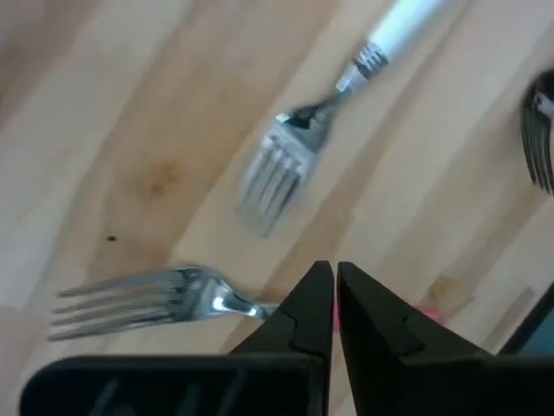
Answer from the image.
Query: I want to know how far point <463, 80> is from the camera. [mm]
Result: 169 mm
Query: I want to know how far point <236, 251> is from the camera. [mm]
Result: 163 mm
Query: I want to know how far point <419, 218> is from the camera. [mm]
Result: 190 mm
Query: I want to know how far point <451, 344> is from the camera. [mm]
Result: 58 mm
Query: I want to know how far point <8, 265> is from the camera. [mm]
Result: 136 mm
